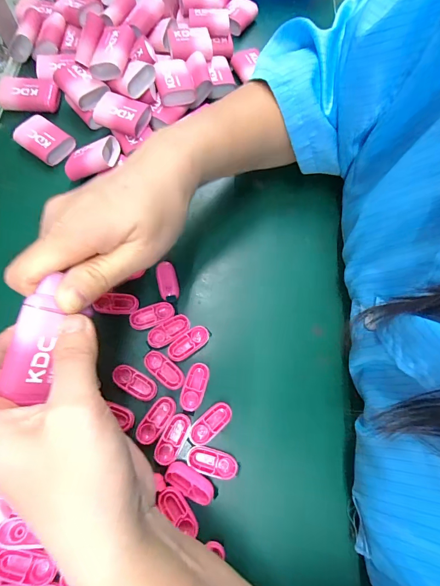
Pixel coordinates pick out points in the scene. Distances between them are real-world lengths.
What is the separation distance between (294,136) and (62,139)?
20.6 cm

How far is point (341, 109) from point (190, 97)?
0.152m

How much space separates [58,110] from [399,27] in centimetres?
29.4

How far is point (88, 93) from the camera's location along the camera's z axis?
29.6 centimetres

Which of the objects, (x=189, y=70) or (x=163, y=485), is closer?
(x=163, y=485)

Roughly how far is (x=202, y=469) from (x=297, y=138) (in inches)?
9.93

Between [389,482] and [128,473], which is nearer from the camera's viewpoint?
[128,473]

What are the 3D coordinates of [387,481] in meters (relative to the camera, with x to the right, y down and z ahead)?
(0.091, 0.102, 0.171)

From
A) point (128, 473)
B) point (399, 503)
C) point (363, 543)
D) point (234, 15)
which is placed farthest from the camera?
point (234, 15)

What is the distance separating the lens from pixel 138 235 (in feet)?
0.575

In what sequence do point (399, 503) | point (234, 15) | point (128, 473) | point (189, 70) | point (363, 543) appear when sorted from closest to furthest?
point (128, 473)
point (399, 503)
point (363, 543)
point (189, 70)
point (234, 15)

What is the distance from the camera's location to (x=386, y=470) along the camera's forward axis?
17.3cm

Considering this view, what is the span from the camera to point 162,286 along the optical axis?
25.8cm

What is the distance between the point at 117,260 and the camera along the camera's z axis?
0.574 feet

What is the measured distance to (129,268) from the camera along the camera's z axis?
7.09 inches

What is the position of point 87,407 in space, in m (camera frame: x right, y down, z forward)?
(-0.055, 0.047, 0.134)

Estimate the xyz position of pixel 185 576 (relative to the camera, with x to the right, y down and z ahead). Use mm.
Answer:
(-15, 125, 139)

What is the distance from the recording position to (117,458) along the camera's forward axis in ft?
0.437

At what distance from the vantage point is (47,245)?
0.531ft

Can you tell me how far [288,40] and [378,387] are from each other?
11.38 inches

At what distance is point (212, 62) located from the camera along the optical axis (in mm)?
339

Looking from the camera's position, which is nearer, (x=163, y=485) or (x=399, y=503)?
(x=399, y=503)
